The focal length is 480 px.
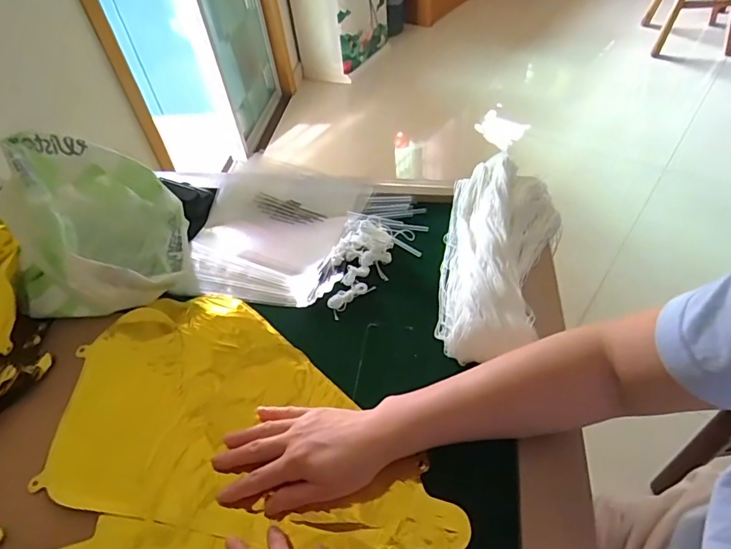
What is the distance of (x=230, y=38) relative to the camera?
2096 millimetres

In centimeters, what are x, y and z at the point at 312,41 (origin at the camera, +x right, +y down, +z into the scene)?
(-28.2, -124.2, 256.8)

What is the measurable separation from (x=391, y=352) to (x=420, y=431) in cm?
12.2

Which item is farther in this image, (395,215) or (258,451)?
(395,215)

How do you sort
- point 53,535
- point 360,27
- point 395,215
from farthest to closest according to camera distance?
1. point 360,27
2. point 395,215
3. point 53,535

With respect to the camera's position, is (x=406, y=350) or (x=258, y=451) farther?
(x=406, y=350)

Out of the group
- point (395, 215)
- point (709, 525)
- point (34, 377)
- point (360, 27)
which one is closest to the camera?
point (709, 525)

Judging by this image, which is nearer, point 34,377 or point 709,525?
point 709,525

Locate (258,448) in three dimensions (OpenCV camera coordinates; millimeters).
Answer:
(-96, 156, 431)

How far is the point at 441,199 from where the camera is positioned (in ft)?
2.23

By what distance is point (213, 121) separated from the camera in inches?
83.32

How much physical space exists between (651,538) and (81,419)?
1.879 feet

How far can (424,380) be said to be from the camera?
0.49 m

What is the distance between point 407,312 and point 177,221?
0.31m

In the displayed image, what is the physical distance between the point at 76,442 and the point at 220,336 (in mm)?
170

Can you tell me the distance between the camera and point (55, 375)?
1.744 ft

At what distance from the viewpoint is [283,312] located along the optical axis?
568 mm

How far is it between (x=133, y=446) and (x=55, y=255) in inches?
9.01

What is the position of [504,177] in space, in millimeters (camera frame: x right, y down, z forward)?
(175, -122, 610)

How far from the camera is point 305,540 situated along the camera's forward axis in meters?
0.40

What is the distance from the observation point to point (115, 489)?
43.4cm

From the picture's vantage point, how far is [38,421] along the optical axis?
0.49m

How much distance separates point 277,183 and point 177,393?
338mm
